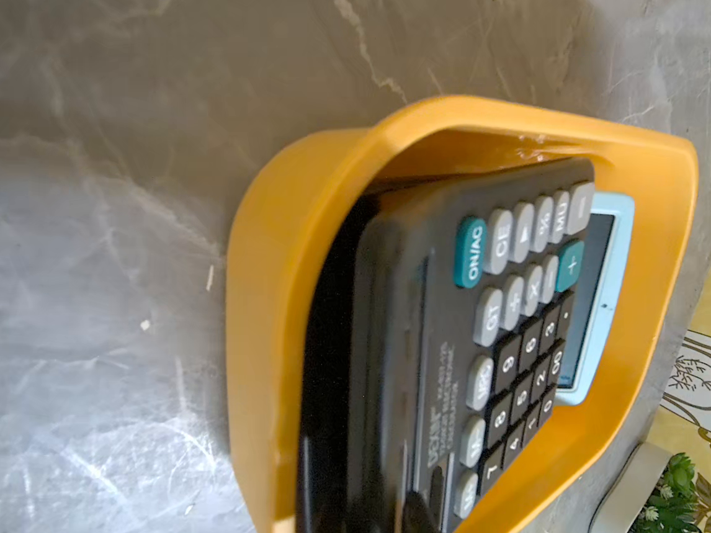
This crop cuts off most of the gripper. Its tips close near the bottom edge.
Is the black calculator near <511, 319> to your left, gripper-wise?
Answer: no
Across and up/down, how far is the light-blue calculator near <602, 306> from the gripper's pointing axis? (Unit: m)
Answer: 0.128 m to the right; 0.028 m down
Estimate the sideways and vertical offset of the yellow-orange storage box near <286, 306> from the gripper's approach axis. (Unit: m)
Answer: 0.016 m to the left; 0.048 m up
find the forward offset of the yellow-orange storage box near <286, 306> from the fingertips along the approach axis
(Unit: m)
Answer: 0.007 m
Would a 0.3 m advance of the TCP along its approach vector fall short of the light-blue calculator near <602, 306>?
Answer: no
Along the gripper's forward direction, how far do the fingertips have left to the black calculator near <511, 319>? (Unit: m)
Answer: 0.050 m
